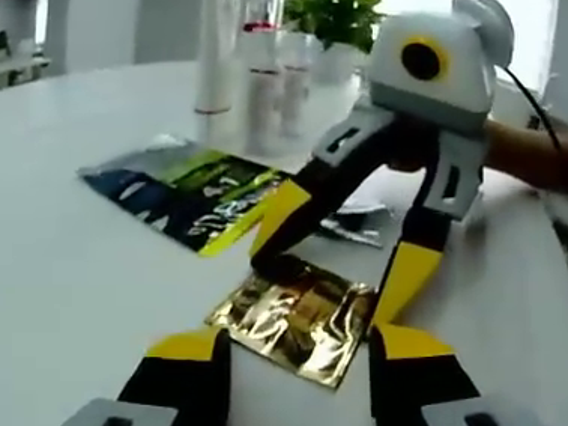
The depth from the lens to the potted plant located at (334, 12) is 32.9 in.
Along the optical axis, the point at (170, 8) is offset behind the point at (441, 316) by 101.5 in.
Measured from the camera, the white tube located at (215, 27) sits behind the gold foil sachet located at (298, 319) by 4.8 in.
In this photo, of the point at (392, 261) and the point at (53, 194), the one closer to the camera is the point at (392, 261).
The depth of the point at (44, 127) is 12.9 in.
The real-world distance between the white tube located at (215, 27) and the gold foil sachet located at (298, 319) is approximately 10.5 in.
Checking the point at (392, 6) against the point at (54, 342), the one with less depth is the point at (54, 342).
